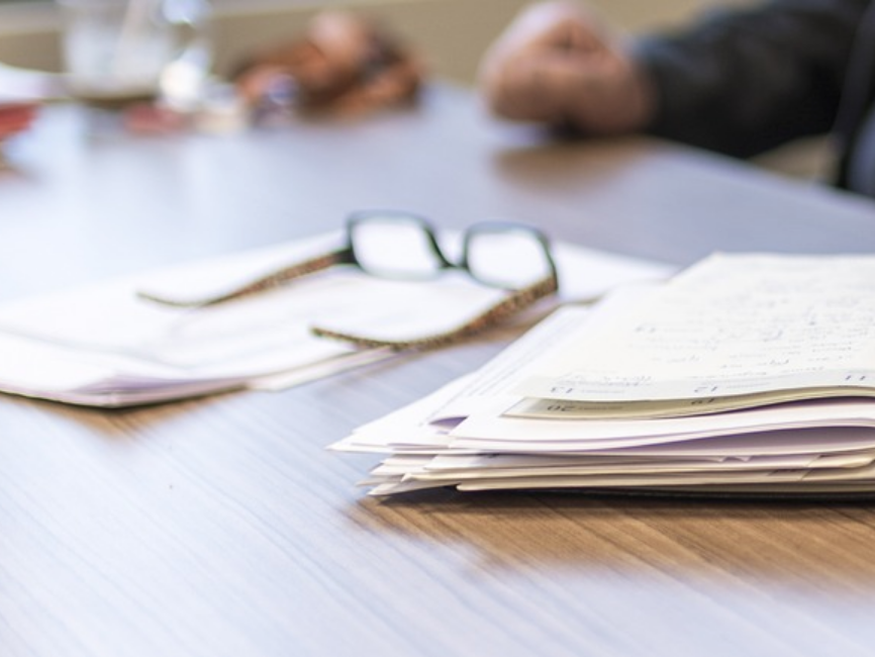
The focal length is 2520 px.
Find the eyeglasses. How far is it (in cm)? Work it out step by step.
Location: (423, 261)
Opposite edges: (139, 296), (556, 261)
Apparent size = √((556 - 139)² + (296 - 261)²) = 418 px
Real size ≈ 14.4 cm
Distance = focal length × real size / apparent size = 2520 × 14.4 / 418 = 86.8 cm
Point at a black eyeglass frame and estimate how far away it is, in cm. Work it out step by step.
Location: (444, 265)
Opposite edges: (143, 296), (556, 273)
Apparent size = √((556 - 143)² + (296 - 273)²) = 414 px
Real size ≈ 13.0 cm
Distance = focal length × real size / apparent size = 2520 × 13.0 / 414 = 79.1 cm
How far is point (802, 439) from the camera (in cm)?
63.8
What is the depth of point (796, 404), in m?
0.637
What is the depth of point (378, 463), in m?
0.673
